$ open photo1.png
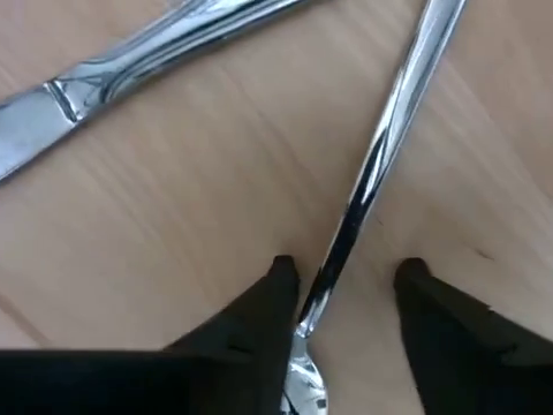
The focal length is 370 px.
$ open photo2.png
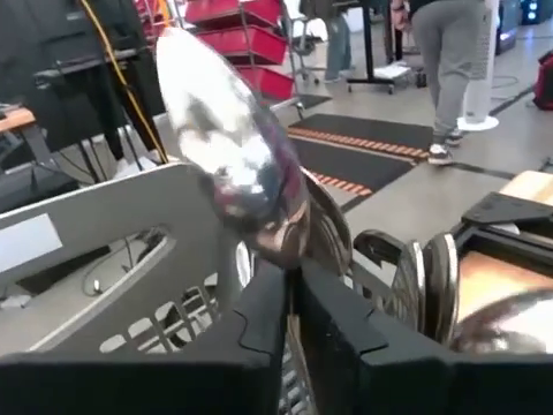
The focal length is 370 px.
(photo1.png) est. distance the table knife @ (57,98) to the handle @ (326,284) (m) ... 0.075
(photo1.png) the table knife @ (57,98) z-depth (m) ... 0.088
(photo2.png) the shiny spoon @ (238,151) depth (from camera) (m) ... 0.080
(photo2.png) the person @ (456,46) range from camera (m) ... 2.055
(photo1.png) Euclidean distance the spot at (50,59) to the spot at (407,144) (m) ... 0.080
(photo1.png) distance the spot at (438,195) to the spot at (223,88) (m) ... 0.054
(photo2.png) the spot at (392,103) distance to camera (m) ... 3.339
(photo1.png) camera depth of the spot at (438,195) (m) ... 0.084
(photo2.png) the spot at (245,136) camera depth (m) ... 0.080
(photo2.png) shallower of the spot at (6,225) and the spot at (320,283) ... spot at (320,283)
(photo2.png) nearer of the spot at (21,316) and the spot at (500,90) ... spot at (21,316)
